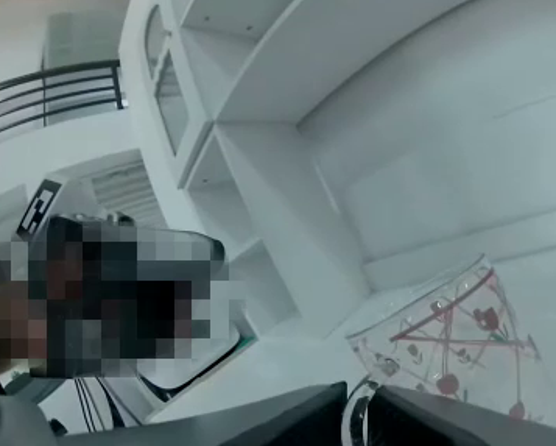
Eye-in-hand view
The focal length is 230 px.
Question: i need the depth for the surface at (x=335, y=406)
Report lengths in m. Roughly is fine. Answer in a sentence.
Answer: The camera sees the surface at (x=335, y=406) at a depth of 0.08 meters.

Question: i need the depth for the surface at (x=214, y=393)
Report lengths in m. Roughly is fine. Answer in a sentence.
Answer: The camera sees the surface at (x=214, y=393) at a depth of 0.48 meters.

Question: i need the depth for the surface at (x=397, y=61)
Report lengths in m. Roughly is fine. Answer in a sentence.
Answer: The camera sees the surface at (x=397, y=61) at a depth of 0.41 meters.

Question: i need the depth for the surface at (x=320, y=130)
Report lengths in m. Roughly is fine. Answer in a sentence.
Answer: The camera sees the surface at (x=320, y=130) at a depth of 0.60 meters.

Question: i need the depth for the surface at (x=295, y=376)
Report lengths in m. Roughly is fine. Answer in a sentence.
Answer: The camera sees the surface at (x=295, y=376) at a depth of 0.37 meters.

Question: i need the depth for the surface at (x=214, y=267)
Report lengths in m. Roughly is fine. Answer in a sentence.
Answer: The camera sees the surface at (x=214, y=267) at a depth of 0.16 meters.

